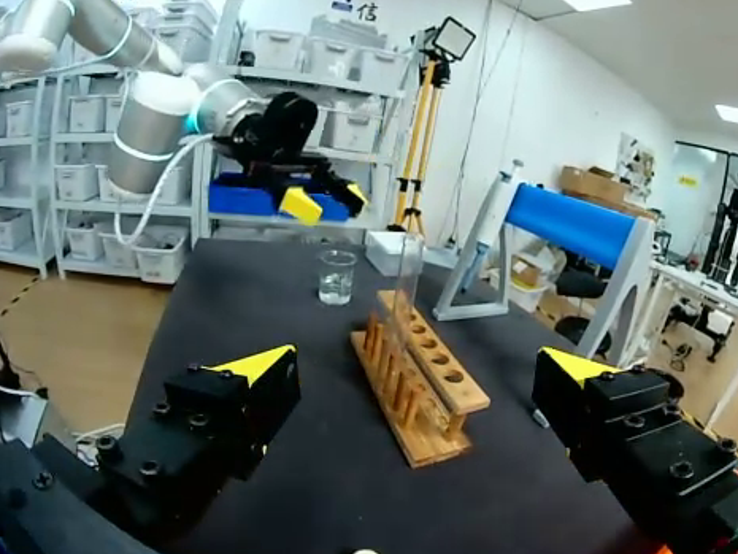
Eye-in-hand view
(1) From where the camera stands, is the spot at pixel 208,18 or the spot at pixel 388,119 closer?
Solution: Of the spot at pixel 208,18 and the spot at pixel 388,119, the one in front from the camera's view is the spot at pixel 208,18.
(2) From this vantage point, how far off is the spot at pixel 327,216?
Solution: In this image, the depth of the spot at pixel 327,216 is roughly 1.94 m.
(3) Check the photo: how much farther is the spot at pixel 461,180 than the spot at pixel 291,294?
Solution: How much farther the spot at pixel 461,180 is than the spot at pixel 291,294 from the camera: 2.12 m.
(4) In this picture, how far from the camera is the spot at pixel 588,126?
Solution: By my estimate, the spot at pixel 588,126 is 2.92 m from the camera.
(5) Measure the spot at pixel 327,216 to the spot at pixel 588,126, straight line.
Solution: distance from the spot at pixel 327,216 to the spot at pixel 588,126 is roughly 3.16 m
